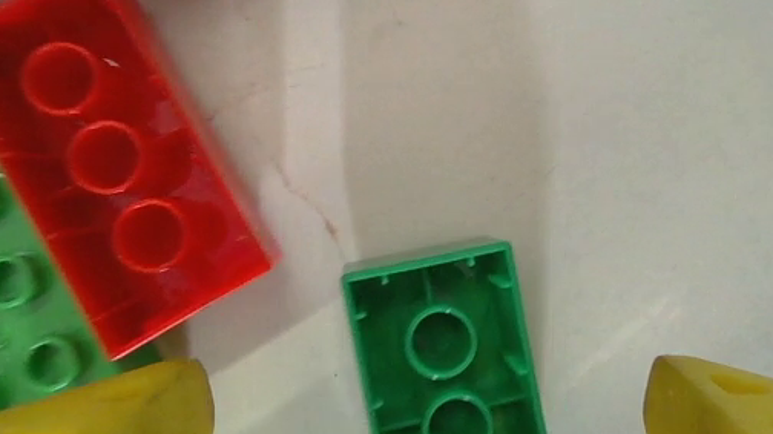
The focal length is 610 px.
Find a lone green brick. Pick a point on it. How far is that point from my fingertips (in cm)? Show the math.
Where the fingertips would meet: pixel (428, 389), depth ≈ 9.4 cm
Lone green brick: pixel (453, 388), depth ≈ 11.2 cm
Ahead = object depth - fingertip depth = 11.2 - 9.4 = 1.8 cm
Right of the fingertips ≈ 0.5 cm
Down from the fingertips ≈ 0.7 cm
Straight-line distance = √(ahead² + right² + down²) = √(1.8² + 0.5² + 0.7²) = 2.0 cm
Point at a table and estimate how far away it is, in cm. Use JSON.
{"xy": [663, 26], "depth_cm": 14.0}
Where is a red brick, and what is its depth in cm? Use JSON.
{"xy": [105, 174], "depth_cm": 10.6}
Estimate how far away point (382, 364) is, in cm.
11.0
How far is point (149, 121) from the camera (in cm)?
11.2
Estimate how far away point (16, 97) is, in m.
0.106
